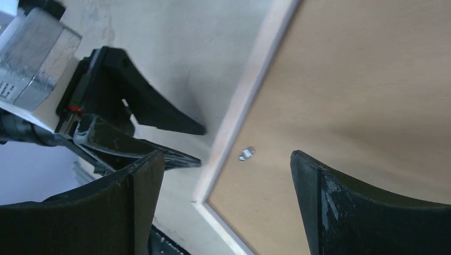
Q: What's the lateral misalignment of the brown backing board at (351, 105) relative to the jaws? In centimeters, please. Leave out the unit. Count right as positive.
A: 8.7
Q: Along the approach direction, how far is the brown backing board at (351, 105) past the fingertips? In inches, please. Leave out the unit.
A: 1.3
